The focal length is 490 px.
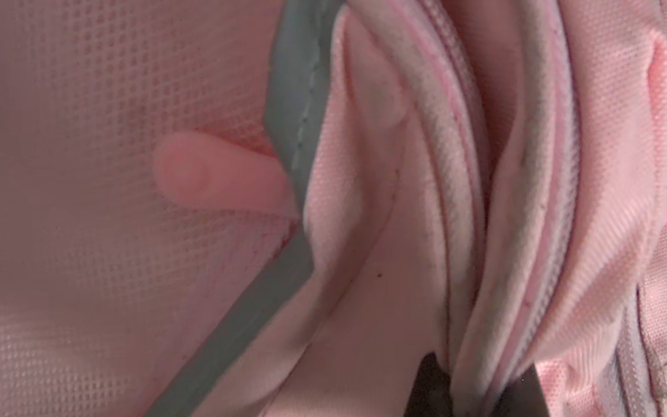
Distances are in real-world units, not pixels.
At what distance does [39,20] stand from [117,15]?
1.4cm

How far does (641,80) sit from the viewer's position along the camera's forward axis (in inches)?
2.53

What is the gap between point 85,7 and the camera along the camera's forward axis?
0.088 meters

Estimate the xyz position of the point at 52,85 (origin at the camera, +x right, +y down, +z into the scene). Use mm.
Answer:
(-45, -20, 97)

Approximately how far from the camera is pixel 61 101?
0.097 m

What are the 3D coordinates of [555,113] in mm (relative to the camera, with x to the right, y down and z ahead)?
(31, -12, 63)

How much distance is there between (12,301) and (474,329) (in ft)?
0.327

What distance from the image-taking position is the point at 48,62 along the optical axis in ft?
0.311

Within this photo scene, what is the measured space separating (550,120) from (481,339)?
0.031 m

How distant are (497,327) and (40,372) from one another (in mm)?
102

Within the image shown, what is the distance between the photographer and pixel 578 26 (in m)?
0.062

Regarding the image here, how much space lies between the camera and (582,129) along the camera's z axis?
6.5cm

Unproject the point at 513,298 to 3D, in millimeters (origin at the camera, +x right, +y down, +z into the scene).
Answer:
(25, 12, 68)

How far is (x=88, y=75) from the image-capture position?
9.3cm

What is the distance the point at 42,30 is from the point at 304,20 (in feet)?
0.157

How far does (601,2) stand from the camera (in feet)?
0.203

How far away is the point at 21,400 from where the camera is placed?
0.440 feet
